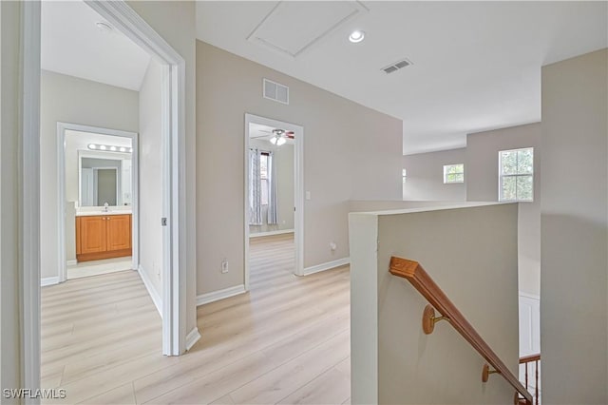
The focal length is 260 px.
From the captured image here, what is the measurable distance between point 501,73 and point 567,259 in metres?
2.47

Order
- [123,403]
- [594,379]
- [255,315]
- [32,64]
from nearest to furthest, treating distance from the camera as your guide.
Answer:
[32,64], [123,403], [255,315], [594,379]

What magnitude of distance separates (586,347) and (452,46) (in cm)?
378

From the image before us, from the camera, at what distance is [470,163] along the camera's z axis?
6.88 metres

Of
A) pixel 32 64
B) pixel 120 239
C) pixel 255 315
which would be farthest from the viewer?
pixel 120 239

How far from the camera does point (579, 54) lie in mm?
3053

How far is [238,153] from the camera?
306 cm

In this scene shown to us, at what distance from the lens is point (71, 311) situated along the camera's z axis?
254 centimetres

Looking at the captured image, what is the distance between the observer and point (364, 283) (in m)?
1.07

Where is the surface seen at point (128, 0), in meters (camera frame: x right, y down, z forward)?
(-0.97, -1.11, 1.45)

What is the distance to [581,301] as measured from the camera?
3064 mm

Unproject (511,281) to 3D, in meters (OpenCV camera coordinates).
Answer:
(1.66, 0.64, 2.10)

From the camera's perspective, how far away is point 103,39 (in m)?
2.74

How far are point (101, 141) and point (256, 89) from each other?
342 centimetres

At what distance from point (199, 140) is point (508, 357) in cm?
341

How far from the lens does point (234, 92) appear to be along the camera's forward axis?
9.86 ft

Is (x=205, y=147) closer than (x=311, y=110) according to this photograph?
Yes

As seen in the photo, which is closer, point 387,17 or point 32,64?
point 32,64

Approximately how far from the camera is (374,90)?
4.07 m

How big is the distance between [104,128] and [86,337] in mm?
2834

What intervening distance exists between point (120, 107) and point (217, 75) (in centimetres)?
199

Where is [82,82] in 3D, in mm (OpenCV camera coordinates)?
(-2961, -1604, 3504)

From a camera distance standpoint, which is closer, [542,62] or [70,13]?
[70,13]
